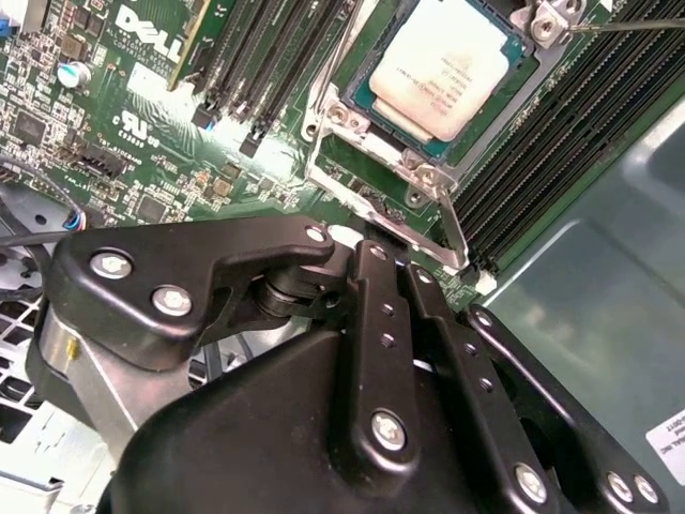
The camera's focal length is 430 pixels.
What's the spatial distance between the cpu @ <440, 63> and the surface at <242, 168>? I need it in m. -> approx 0.093 metres
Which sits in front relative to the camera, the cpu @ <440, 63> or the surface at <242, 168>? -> Should be the cpu @ <440, 63>.
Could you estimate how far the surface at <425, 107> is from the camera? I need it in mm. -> It's 167 millimetres away.
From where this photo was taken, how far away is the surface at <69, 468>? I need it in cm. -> Somewhere near 17.0 centimetres.
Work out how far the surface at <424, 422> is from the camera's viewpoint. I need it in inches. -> Around 3.0 inches.
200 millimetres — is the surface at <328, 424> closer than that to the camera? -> Yes
